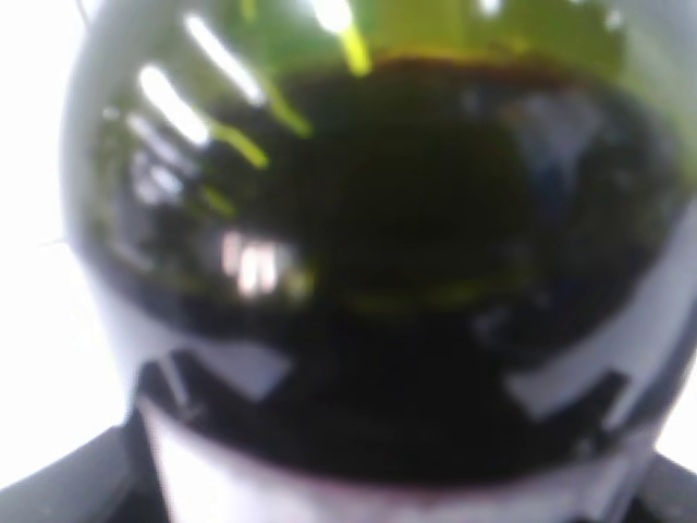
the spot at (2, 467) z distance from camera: 9 inches
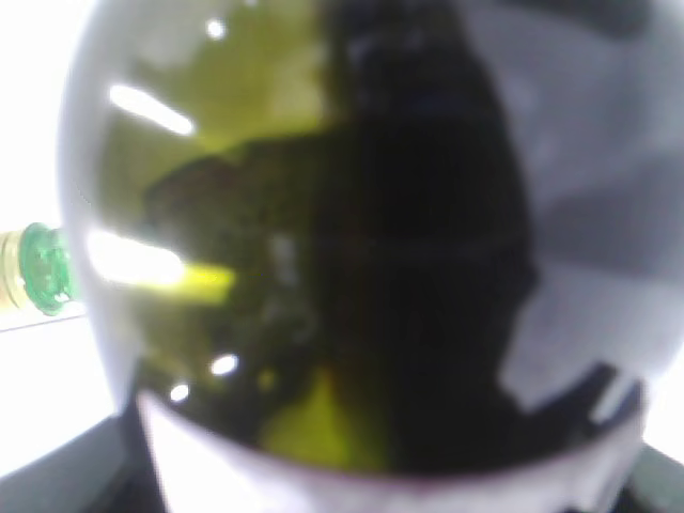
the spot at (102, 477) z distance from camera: 3 inches
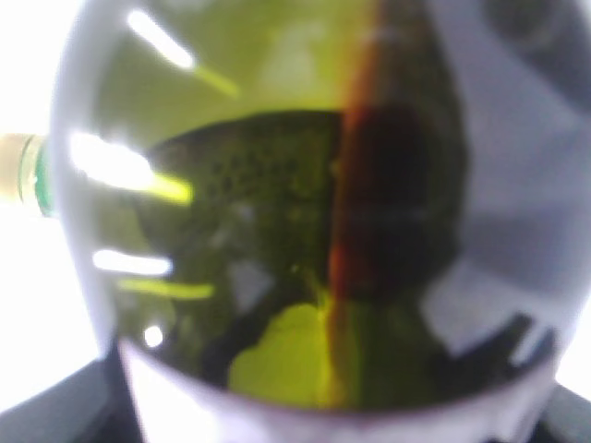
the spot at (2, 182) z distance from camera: 13 inches
